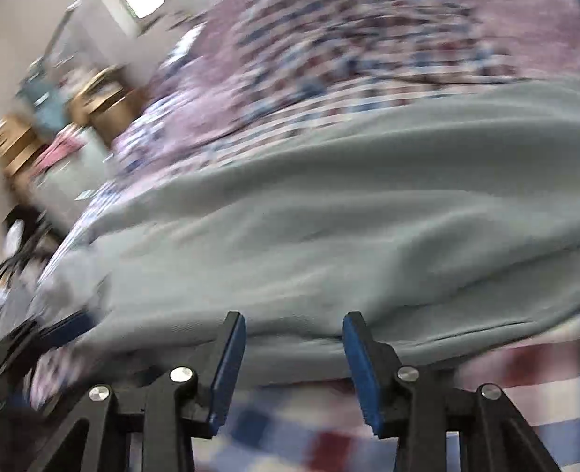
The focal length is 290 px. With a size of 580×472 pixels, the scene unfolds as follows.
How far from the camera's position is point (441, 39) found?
14.14 inches

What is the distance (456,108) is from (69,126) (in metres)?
1.627

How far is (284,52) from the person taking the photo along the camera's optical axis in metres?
0.528

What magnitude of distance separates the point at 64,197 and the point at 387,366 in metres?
1.510

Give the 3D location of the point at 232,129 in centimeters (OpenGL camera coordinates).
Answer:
(-11.6, 21.4, -54.6)

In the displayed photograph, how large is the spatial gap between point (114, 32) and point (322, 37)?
143.4 cm

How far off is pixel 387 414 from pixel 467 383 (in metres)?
0.084

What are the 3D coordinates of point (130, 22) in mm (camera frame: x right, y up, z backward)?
(-873, 1167, -1069)

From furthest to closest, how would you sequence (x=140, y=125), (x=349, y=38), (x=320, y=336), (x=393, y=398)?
1. (x=140, y=125)
2. (x=349, y=38)
3. (x=320, y=336)
4. (x=393, y=398)

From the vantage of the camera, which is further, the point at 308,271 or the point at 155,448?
the point at 308,271

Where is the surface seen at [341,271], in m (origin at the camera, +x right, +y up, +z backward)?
(0.032, -0.022, -0.181)

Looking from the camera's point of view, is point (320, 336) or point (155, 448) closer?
point (155, 448)

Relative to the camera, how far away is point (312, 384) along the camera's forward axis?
0.462 ft

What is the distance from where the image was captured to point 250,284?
0.201 meters

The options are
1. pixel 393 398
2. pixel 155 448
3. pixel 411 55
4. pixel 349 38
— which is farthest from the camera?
pixel 349 38

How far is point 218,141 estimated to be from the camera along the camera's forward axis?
1.810ft

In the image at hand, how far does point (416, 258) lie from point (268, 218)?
0.437ft

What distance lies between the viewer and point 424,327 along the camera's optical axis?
14.5 cm

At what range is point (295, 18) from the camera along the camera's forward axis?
546mm

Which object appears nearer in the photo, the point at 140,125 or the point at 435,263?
the point at 435,263

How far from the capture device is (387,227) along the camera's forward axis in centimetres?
19.8

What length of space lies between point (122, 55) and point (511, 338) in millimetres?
1894

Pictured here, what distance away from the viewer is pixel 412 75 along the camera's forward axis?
371 mm
